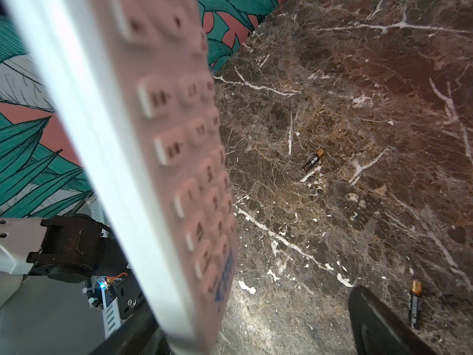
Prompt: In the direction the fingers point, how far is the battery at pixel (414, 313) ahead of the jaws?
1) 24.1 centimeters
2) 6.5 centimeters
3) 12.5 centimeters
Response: 2) 6.5 centimeters

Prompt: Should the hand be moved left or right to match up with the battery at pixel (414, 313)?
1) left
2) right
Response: 2) right

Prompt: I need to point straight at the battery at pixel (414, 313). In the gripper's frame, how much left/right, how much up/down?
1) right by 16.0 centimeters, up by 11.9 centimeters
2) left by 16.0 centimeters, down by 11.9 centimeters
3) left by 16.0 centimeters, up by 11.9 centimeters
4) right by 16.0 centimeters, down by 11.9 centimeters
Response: 4) right by 16.0 centimeters, down by 11.9 centimeters

